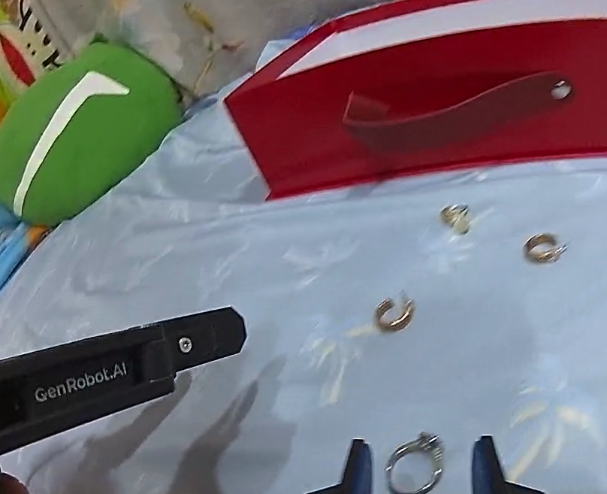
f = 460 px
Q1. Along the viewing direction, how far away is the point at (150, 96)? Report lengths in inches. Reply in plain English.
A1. Maybe 29.6 inches.

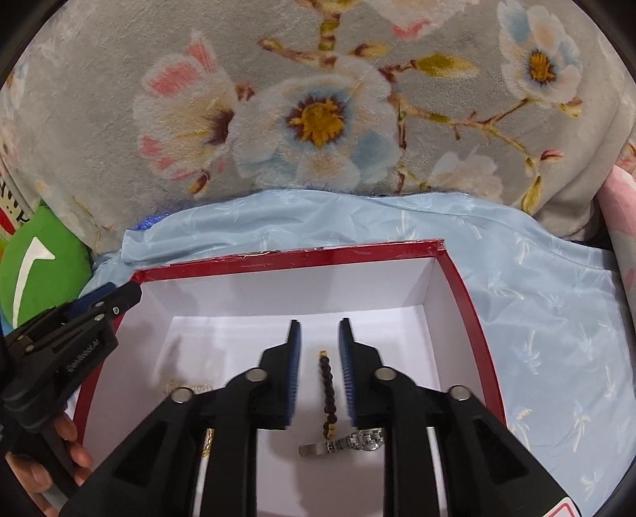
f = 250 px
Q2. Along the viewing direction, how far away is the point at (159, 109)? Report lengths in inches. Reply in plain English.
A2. Maybe 8.4 inches.

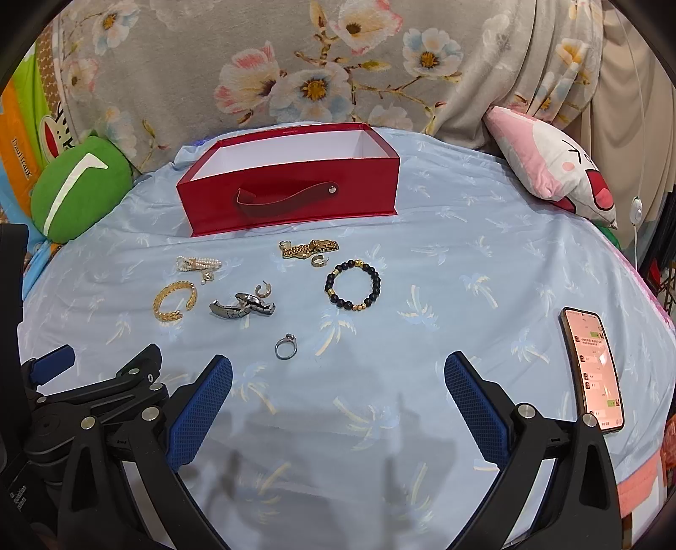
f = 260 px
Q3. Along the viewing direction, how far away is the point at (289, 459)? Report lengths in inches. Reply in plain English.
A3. Maybe 6.3 inches.

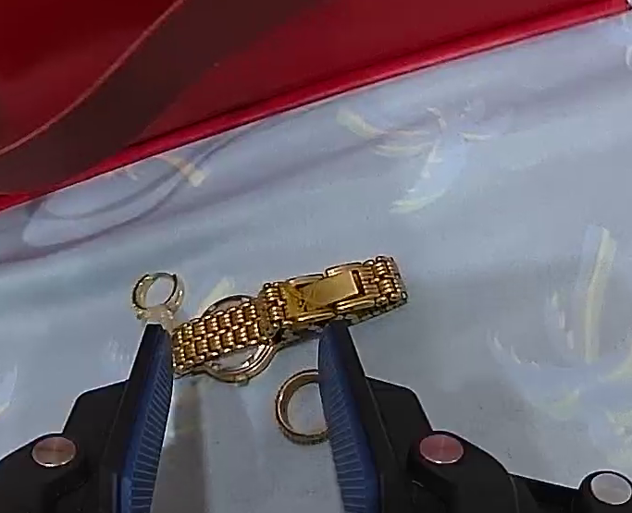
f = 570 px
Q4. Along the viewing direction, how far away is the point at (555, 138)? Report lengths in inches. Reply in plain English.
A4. Maybe 5.7 inches.

